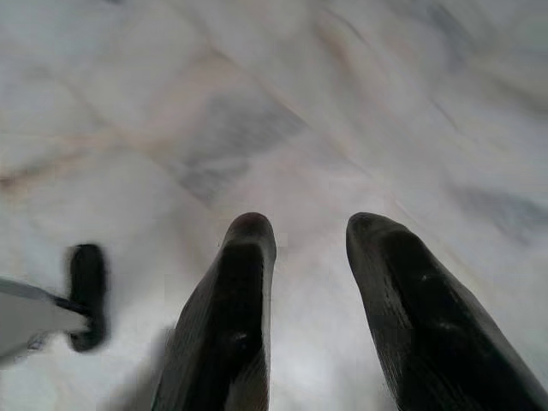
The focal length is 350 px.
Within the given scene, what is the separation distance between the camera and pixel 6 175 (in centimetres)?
68.7

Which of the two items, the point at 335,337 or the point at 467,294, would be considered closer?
the point at 467,294

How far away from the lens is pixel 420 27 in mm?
812

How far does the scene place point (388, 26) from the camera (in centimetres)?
78.5

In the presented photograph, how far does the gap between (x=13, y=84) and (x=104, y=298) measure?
0.58 meters

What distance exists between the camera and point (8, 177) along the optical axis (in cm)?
68.3

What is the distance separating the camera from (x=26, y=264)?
0.64 m

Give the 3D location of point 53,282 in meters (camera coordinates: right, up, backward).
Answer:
(-0.405, -0.147, -0.630)

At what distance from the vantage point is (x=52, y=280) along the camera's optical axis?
0.63 metres

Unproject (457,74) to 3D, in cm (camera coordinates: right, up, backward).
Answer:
(42.9, 30.0, -80.9)

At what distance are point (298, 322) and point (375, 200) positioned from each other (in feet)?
0.86

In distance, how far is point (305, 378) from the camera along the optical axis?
60.3cm

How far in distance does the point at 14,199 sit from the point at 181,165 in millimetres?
328

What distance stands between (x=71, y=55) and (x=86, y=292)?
577 millimetres

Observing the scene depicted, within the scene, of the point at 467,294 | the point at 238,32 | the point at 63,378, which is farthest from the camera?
the point at 238,32

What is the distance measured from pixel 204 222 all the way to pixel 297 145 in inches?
8.89

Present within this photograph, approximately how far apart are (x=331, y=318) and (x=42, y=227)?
56.3cm

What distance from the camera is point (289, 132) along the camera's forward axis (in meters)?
0.66

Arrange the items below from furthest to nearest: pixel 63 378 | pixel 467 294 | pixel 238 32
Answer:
1. pixel 238 32
2. pixel 63 378
3. pixel 467 294

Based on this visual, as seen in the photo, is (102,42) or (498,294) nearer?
(498,294)

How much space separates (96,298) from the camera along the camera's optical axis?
0.60 meters

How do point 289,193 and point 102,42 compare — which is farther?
point 102,42

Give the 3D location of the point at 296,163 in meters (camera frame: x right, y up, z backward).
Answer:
(0.041, 0.074, -0.652)
